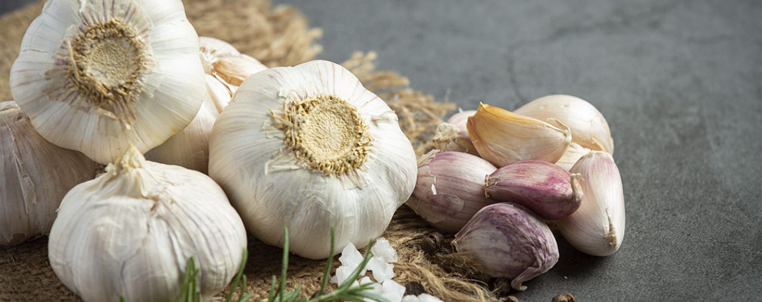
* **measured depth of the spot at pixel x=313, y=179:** 281 millimetres.
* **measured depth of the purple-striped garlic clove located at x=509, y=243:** 290 millimetres.
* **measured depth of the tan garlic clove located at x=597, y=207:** 300 millimetres.
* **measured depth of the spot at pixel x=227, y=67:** 326 millimetres.
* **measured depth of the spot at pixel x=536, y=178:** 298 millimetres.
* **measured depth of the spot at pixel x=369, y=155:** 289 millimetres.
